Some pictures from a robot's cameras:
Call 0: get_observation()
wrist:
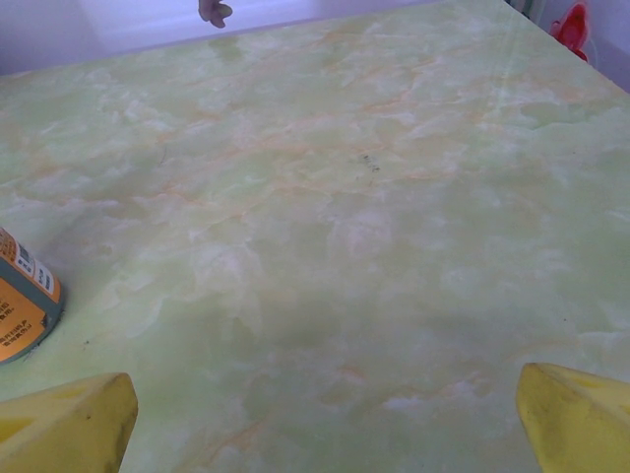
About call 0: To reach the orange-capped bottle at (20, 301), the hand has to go left.
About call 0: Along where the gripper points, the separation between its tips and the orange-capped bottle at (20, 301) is 6.6 cm.
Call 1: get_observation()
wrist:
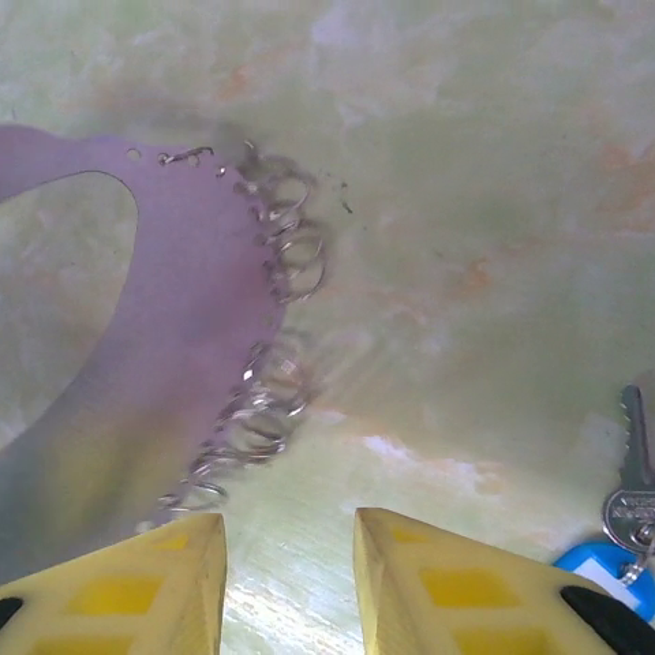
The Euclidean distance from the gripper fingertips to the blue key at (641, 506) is 9.9 cm.
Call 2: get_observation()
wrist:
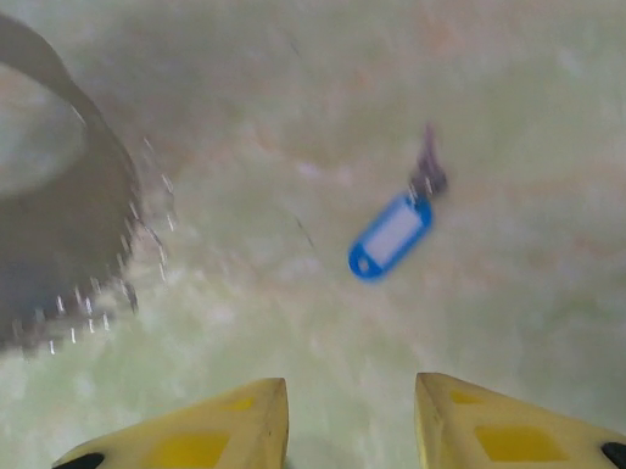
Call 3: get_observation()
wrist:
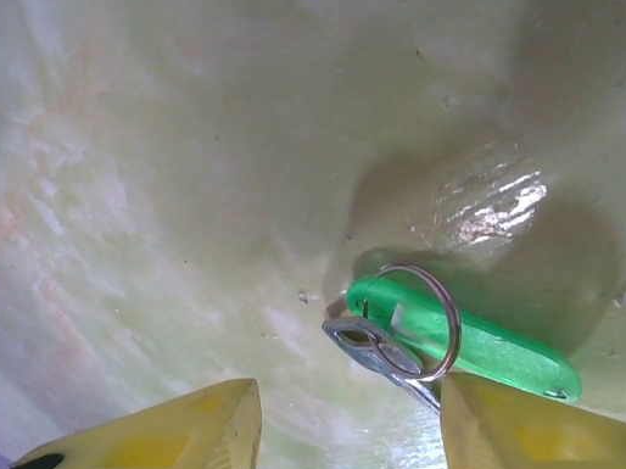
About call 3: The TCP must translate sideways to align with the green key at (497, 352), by 2.9 cm right.
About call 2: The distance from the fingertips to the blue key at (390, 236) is 14.1 cm.
